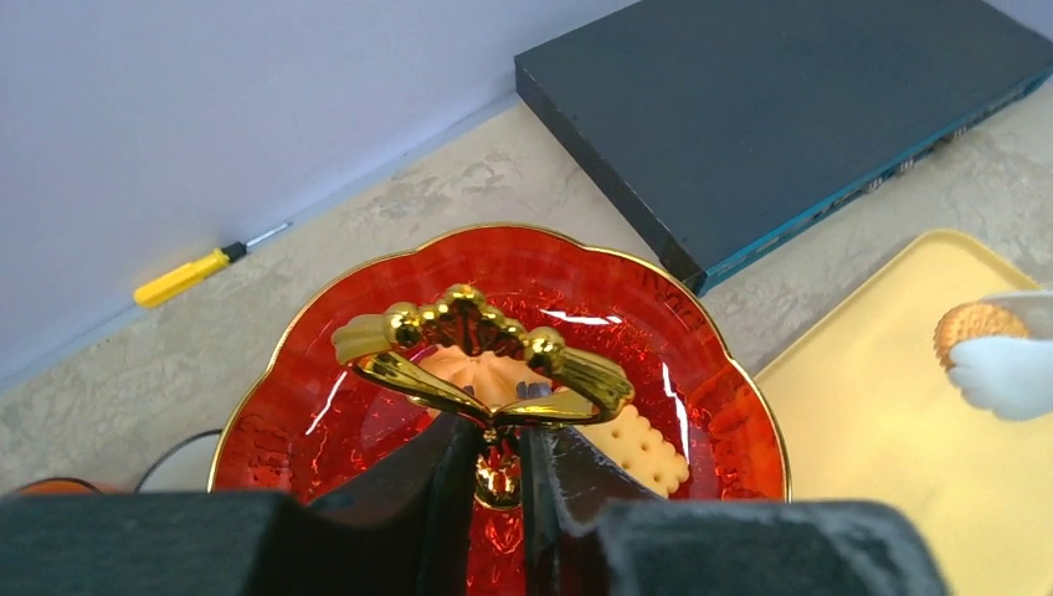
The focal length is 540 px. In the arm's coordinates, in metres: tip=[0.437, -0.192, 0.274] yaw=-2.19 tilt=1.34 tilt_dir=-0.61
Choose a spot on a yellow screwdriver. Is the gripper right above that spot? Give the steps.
Yellow screwdriver: at (155, 292)
Spot straight below the gripper: (506, 393)
Offset right in the picture ≈ -0.329 m
Offset up in the picture ≈ 0.182 m
Picture right, in the arm's axes = (cos(yaw), sin(yaw)) = (cos(-2.19), sin(-2.19)) = (-0.580, -0.814)
Picture up, in the arm's axes = (-sin(yaw), cos(yaw)) = (0.814, -0.580)
Move = offset right × picture right + offset up × picture up = -0.329 × (-0.580, -0.814) + 0.182 × (0.814, -0.580) = (0.339, 0.162) m
Goal = tip + move = (0.437, -0.192) + (0.339, 0.162) = (0.776, -0.030) m
Length of the move = √(0.339² + 0.162²) = 0.376 m
Lined up (within 0.02 m)? 0.376 ≥ 0.02, so no
